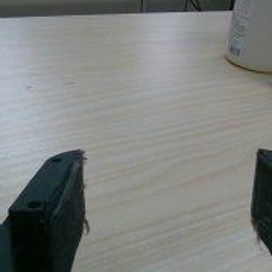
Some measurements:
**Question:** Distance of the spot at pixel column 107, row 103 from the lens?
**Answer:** around 25.7 cm

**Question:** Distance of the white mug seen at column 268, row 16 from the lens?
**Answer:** around 30.1 cm

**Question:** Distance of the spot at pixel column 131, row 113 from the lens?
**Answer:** around 24.9 cm

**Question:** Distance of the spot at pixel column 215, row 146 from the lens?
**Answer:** around 22.1 cm

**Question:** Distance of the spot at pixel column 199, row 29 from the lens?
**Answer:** around 44.5 cm

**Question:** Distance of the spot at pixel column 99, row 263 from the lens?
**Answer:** around 14.1 cm

